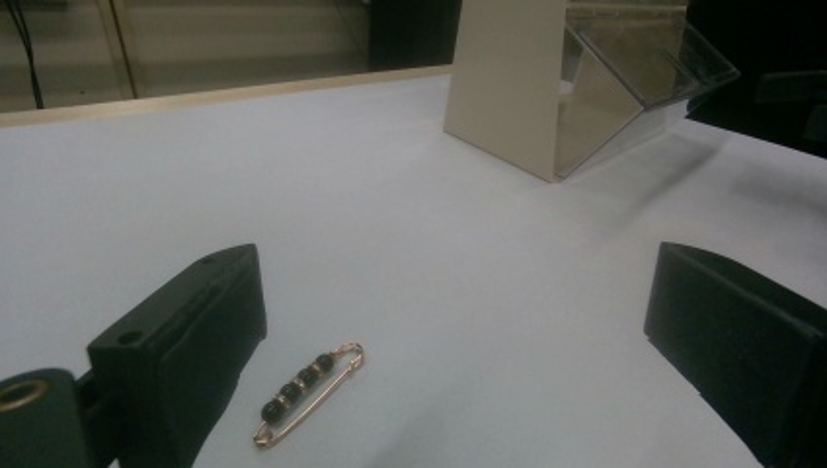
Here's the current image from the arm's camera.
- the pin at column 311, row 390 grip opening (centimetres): 1.4
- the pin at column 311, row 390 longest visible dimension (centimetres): 5.5
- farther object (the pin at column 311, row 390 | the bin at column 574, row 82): bin
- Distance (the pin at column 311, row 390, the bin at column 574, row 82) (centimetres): 28.3
